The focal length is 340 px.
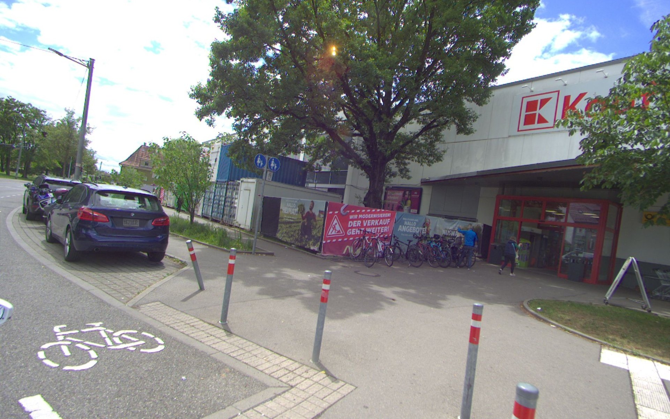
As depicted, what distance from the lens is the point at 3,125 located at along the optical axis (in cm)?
7381

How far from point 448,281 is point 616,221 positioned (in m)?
11.2

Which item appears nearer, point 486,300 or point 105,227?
point 105,227

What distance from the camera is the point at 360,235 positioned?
540 inches

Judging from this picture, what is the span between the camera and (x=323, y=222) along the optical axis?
12915 millimetres

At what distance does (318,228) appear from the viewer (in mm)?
13076

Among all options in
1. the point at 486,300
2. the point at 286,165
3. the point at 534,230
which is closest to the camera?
the point at 486,300

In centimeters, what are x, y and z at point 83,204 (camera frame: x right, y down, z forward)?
(-489, -27, 666)

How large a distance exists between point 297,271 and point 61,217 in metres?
5.41

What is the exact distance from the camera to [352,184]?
27368 millimetres

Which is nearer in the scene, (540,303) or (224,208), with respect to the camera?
(540,303)

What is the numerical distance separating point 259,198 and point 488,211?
45.1 ft

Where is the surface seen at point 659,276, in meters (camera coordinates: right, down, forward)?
(13.66, 2.34, 14.59)

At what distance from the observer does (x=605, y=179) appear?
7.55 metres

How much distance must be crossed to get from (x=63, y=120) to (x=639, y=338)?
29.3 meters

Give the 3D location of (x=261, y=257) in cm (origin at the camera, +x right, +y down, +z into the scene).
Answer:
(-221, 111, 1016)

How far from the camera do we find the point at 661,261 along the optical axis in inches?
579

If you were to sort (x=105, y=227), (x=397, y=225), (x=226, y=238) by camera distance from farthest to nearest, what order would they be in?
(x=397, y=225), (x=226, y=238), (x=105, y=227)

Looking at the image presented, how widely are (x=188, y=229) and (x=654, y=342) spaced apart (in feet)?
45.4

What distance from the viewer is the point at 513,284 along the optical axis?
1172 cm

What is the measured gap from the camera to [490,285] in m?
10.9

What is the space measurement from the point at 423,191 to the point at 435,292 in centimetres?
1750

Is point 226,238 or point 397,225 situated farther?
point 397,225
